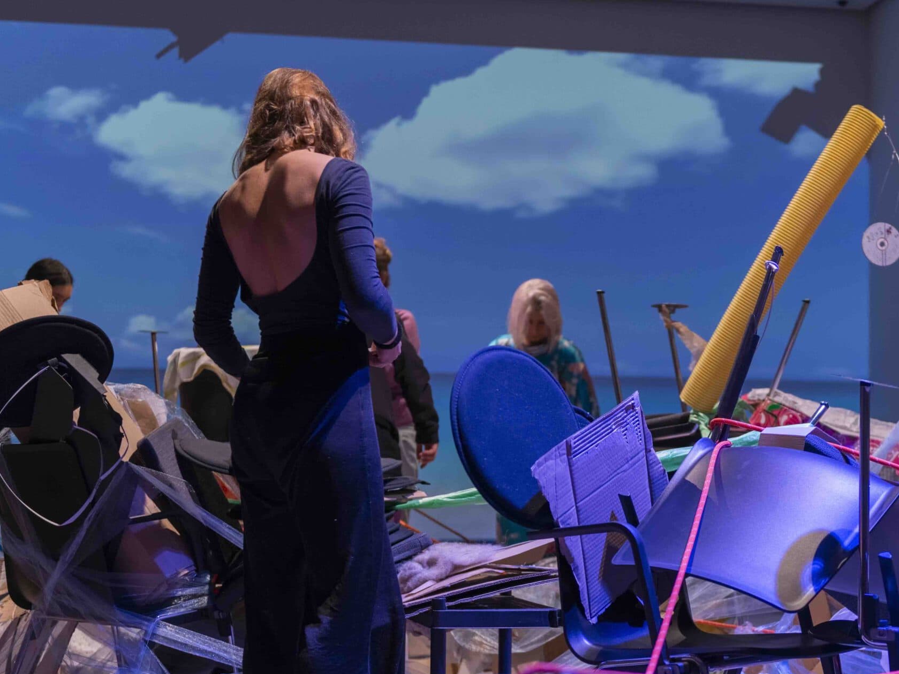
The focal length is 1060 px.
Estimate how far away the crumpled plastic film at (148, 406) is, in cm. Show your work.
Edges: (109, 384), (199, 433)
Real size: about 27.4 cm
Size in pixels = sqrt((199 - 109)^2 + (433 - 384)^2) = 102 px
Distance = focal length * real size / size in pixels = 1060 * 27.4 / 102 = 284.7 cm
